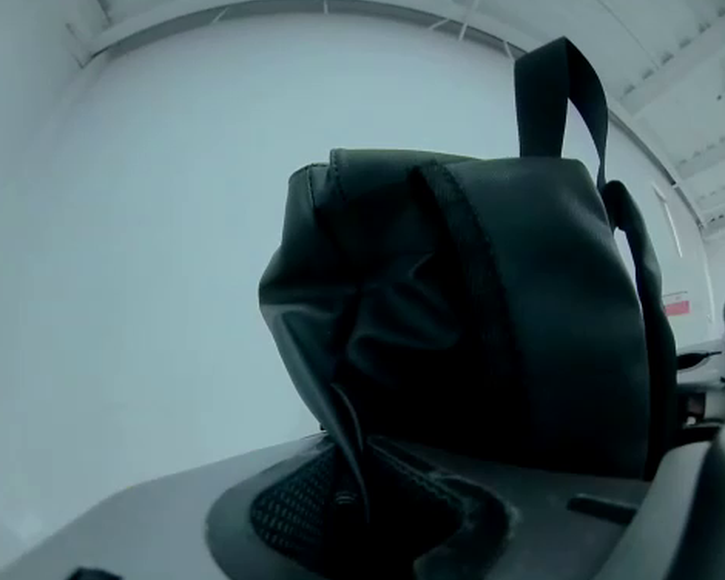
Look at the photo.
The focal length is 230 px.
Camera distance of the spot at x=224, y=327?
Approximately 40.5 centimetres.

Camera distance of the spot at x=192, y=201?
Approximately 45.9 centimetres.

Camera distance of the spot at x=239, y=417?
Approximately 36.6 centimetres.

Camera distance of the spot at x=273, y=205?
Approximately 49.2 centimetres.

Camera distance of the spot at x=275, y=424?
Approximately 37.7 centimetres.

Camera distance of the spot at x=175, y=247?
Approximately 42.5 centimetres.

